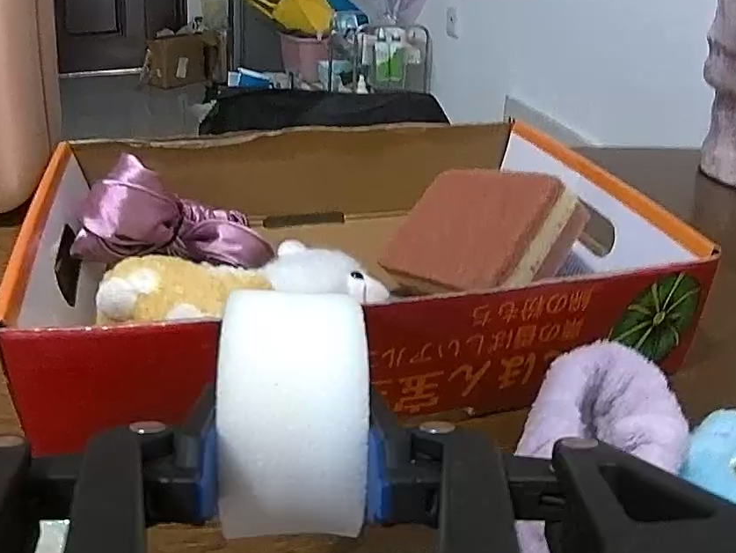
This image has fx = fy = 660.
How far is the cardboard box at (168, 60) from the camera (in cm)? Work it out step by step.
Physical span ~ 39.6 cm
Opposite edges: (144, 61), (205, 59)
Apparent span = sqrt((205 - 144)**2 + (61 - 59)**2) = 61 px
Depth = focal length * physical span / apparent span = 660 * 39.6 / 61 = 428.5 cm
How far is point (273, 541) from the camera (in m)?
0.218
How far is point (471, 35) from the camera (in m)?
1.718
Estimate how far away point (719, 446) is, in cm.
19.8
